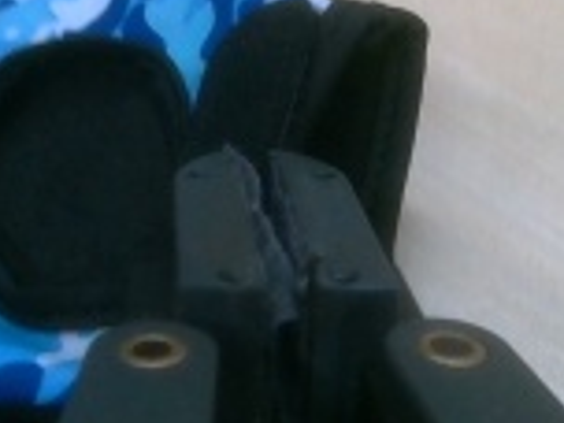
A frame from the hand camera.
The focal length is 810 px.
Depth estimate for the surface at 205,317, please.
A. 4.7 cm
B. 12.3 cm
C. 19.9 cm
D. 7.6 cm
D
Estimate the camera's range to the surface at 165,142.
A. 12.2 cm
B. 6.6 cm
A
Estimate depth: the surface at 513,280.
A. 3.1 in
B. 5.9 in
B
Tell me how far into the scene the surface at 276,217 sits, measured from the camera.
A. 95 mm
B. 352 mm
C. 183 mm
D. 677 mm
A
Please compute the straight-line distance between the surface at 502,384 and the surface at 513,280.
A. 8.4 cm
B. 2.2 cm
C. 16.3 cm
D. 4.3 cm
A
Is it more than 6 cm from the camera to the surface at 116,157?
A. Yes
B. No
A
